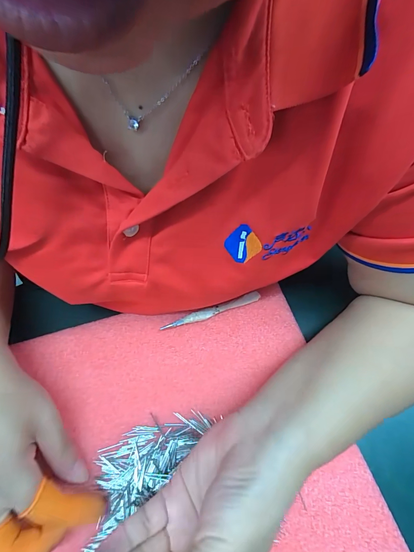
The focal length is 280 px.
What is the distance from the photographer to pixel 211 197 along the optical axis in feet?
0.61

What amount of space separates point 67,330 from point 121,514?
0.17 metres

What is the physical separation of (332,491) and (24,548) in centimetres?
22.8

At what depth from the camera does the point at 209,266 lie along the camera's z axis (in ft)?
0.72

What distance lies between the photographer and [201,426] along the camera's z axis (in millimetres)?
253

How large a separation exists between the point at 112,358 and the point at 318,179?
24.2cm

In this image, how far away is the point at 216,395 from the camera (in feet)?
0.88

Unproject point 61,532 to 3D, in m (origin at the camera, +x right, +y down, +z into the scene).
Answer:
(-0.105, 0.185, 0.205)

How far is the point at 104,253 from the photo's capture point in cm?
20.7

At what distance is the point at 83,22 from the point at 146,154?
0.418ft

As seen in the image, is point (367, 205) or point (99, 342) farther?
point (99, 342)

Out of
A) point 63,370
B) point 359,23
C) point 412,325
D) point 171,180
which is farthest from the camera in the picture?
point 63,370

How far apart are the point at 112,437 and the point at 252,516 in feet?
0.47

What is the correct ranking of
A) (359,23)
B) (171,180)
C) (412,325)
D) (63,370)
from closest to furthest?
(359,23), (171,180), (412,325), (63,370)

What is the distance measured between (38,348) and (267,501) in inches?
9.74

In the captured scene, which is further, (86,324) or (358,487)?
(86,324)

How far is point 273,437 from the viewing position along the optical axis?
0.579ft

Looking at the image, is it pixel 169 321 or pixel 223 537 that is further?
pixel 169 321

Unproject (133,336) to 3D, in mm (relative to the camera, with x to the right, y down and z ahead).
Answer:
(-75, 62, 294)

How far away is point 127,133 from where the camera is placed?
0.18 metres

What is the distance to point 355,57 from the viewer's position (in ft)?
0.42

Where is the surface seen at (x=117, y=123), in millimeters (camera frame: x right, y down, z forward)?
(-56, -94, 177)

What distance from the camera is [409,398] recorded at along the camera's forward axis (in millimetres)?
208
